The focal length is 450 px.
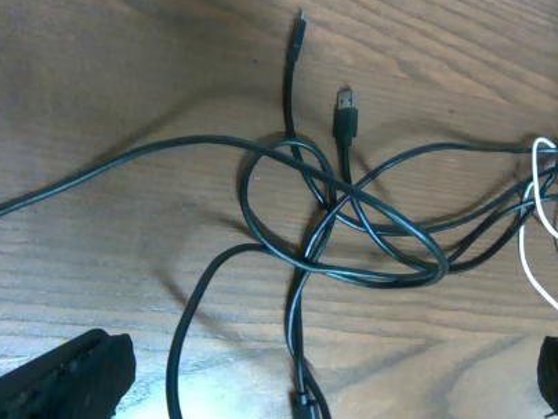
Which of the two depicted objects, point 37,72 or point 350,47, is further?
point 350,47

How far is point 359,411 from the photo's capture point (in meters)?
0.280

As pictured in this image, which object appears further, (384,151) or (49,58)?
(384,151)

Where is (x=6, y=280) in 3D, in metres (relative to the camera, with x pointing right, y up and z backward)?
(-0.128, -0.033, -0.231)

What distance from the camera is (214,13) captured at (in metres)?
0.268

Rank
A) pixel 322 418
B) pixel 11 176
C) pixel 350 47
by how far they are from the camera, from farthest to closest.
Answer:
pixel 350 47
pixel 322 418
pixel 11 176

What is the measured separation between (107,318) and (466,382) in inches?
9.36

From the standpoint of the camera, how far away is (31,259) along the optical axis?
0.767 ft

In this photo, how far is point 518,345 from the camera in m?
0.322

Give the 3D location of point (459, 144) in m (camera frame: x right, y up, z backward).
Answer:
(0.132, 0.048, -0.314)

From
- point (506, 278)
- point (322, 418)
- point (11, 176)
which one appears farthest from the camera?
point (506, 278)

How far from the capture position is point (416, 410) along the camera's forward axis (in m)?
0.292

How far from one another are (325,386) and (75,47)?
235 mm

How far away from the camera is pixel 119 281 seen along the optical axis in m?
0.245

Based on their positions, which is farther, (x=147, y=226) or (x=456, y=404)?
(x=456, y=404)

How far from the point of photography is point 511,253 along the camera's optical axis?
325 millimetres

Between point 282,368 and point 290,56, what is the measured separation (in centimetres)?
18.9

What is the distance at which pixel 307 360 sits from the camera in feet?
0.892

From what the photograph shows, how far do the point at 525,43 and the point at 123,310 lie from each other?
354 mm

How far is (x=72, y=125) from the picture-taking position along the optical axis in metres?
0.242

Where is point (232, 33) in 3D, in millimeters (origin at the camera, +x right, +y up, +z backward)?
(-27, 104, -270)

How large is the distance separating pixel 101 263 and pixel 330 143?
0.147 m
